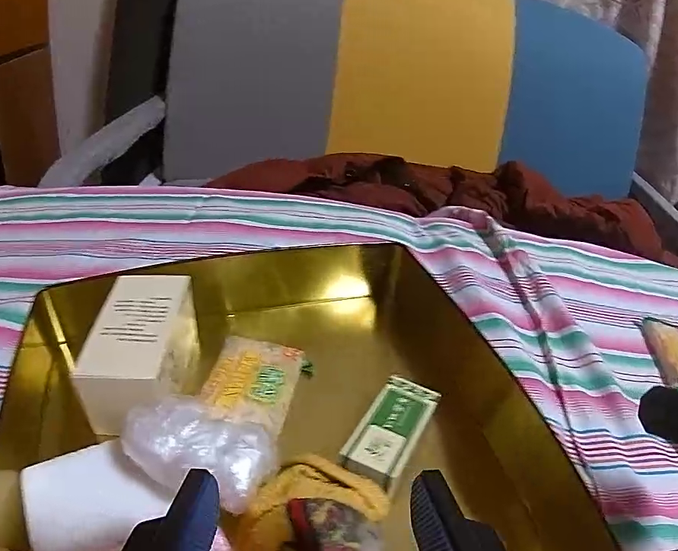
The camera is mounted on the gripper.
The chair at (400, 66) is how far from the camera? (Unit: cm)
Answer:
92.9 centimetres
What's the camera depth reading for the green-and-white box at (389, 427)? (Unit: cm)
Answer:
23.0 centimetres
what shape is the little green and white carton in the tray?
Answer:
a rectangular box
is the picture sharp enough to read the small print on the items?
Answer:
no, it's a bit soft and the small print is hard to read.
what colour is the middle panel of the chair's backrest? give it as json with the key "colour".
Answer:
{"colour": "yellow"}
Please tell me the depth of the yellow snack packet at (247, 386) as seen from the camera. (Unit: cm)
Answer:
25.1 centimetres
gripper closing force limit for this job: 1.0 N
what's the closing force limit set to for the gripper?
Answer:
1.0 N
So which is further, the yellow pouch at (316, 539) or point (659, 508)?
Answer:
Point (659, 508)
